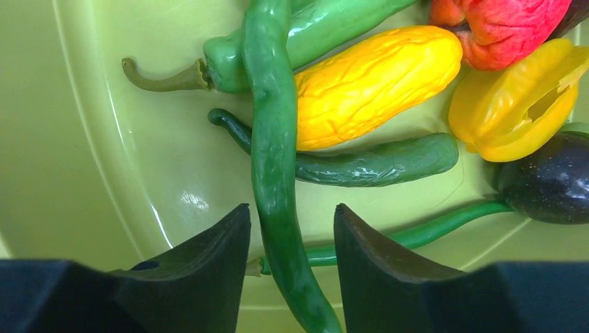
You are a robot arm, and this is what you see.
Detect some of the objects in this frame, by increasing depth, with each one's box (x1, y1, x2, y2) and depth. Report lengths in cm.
long green chili pepper: [242, 0, 342, 333]; 14.0 cm
yellow wrinkled vegetable: [295, 26, 463, 151]; 15.5 cm
green pepper: [122, 0, 417, 93]; 16.1 cm
light green plastic bin: [0, 0, 589, 333]; 16.2 cm
yellow bell pepper: [449, 38, 589, 162]; 17.6 cm
dark green cucumber: [208, 108, 459, 187]; 18.8 cm
dark purple eggplant: [498, 132, 589, 225]; 19.2 cm
long green chili pepper: [247, 200, 513, 276]; 22.2 cm

